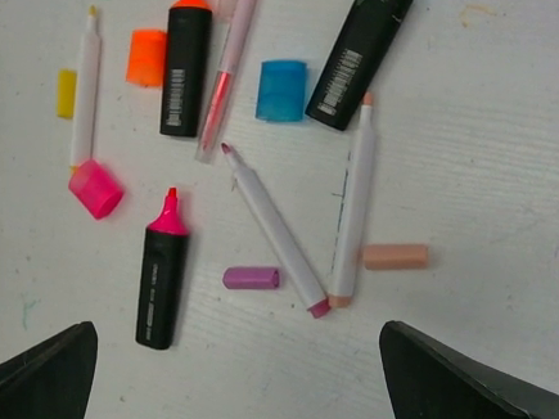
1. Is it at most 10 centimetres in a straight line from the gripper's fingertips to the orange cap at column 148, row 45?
no
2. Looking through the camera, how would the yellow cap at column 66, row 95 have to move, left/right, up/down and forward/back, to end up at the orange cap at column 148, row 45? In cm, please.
6.1 right, 2.1 up and 3.2 back
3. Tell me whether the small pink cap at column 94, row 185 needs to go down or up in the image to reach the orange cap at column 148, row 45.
up
